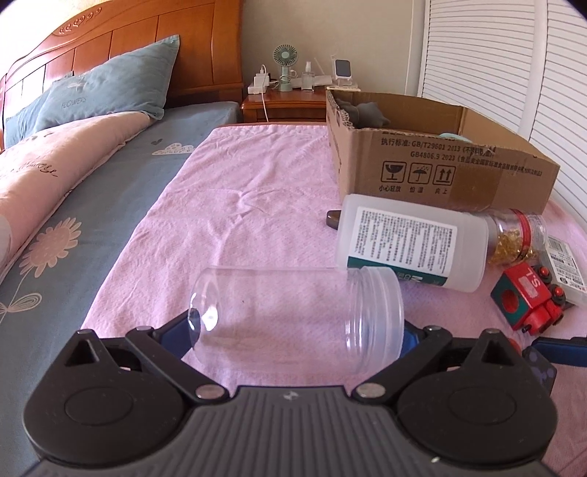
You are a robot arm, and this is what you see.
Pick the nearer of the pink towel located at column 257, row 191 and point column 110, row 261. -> the pink towel located at column 257, row 191
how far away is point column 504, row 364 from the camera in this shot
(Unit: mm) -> 63 millimetres
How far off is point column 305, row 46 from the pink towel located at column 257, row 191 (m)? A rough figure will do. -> 1.14 metres
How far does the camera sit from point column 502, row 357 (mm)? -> 65 millimetres
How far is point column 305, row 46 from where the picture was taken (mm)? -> 1002 millimetres
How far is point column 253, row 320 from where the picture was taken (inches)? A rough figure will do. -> 5 inches
